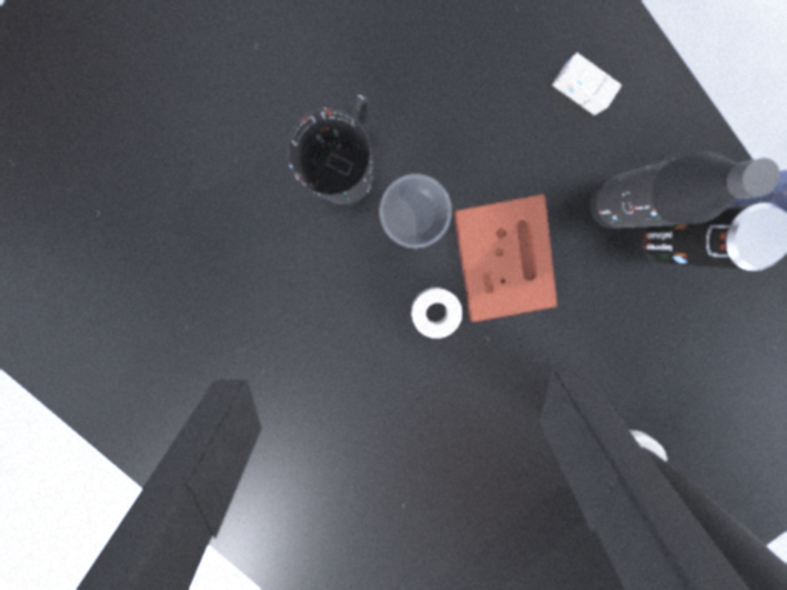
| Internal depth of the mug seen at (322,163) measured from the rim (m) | 0.10 m |
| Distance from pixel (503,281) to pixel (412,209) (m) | 0.15 m |
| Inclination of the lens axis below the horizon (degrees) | 81 deg |
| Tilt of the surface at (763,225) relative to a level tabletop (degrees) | 0 deg |
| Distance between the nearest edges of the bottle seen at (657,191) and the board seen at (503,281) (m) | 0.06 m |
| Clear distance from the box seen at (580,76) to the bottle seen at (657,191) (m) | 0.08 m |
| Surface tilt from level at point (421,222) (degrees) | 1 deg |
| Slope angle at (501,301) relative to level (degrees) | 0 deg |
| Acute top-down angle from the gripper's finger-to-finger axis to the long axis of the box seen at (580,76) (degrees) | 33 deg |
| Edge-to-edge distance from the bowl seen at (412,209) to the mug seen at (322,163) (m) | 0.02 m |
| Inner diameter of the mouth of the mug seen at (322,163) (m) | 0.08 m |
